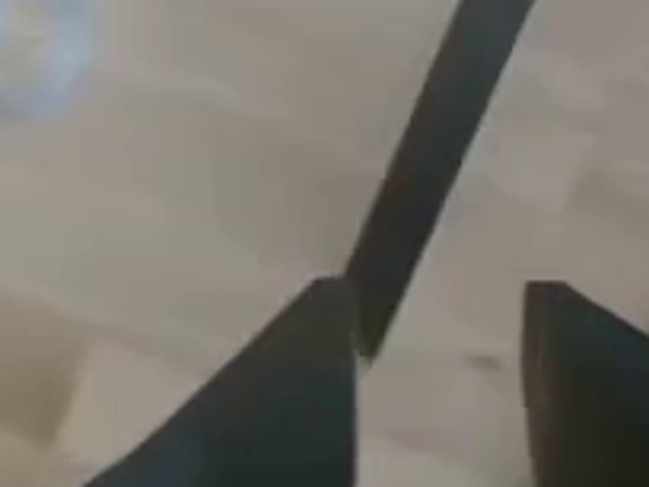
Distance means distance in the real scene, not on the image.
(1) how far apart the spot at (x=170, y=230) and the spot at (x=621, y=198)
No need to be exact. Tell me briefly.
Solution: About 6 inches, straight-line.
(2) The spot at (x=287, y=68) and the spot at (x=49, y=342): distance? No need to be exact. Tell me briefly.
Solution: Close to 5 inches.
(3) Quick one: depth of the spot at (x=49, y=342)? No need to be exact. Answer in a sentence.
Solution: I'd estimate 14 inches.
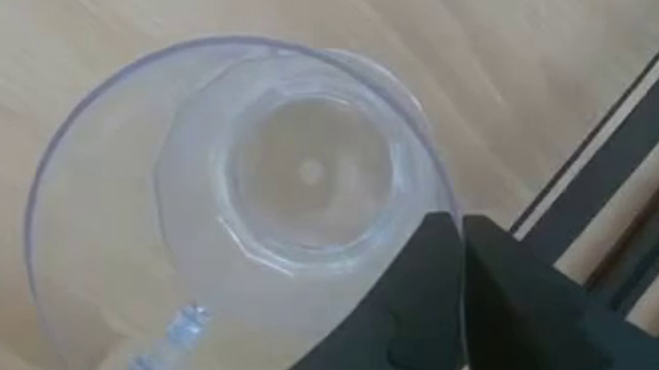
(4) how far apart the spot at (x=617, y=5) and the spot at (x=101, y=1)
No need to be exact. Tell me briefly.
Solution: About 6 inches, straight-line.
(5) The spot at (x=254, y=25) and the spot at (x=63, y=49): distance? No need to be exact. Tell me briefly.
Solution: Close to 2 inches.
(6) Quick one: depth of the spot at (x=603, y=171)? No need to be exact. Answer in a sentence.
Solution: I'd estimate 7 inches.
